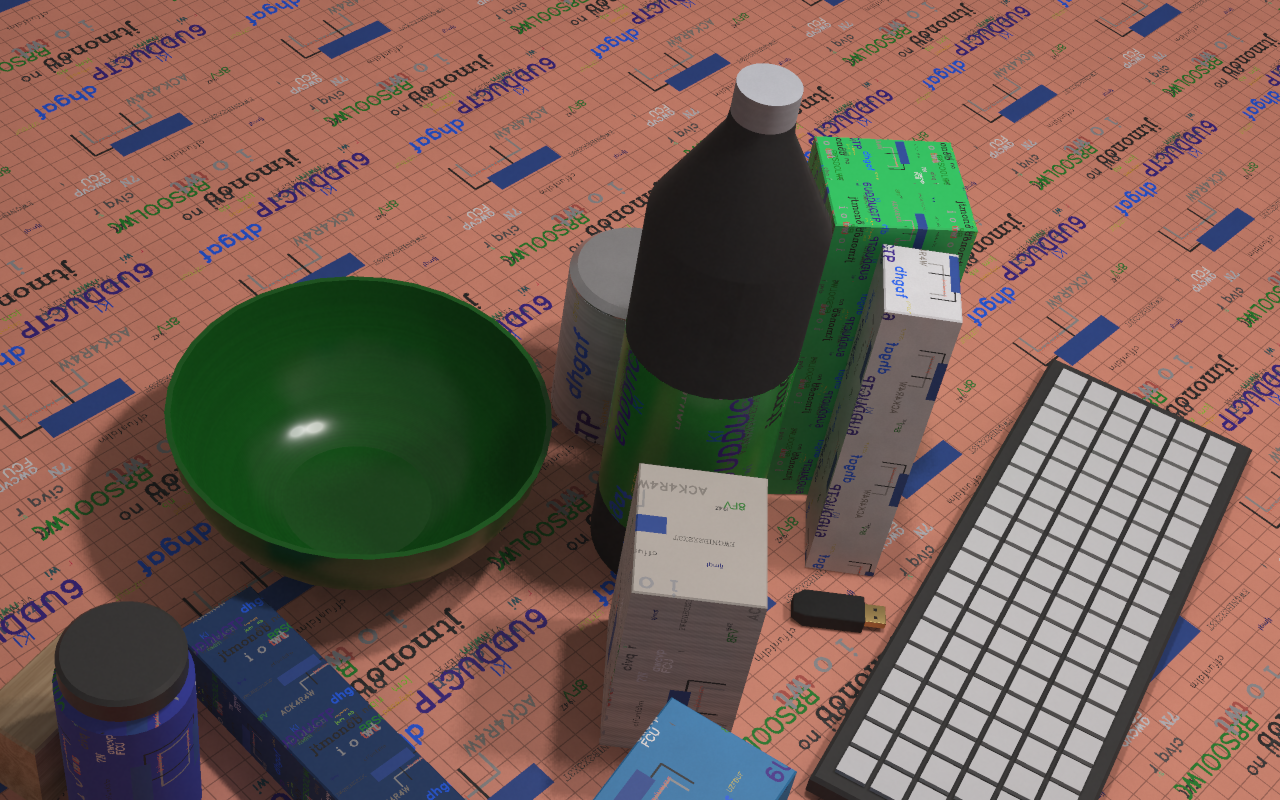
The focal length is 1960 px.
sensor-to-surface at [475, 320] distance: 1.071m.
dist the box located at [685, 599] to the bowl located at [357, 429]: 0.280m.
proximity winner the bowl located at [357, 429] vs the jar located at [127, 705]: The jar.
measured distance the bottle located at [716, 303] to the jar located at [127, 705]: 0.313m.
viewer distance to the surface at [956, 315]: 0.939m.
the surface at [499, 456]–the surface at [954, 358] distance: 0.312m.
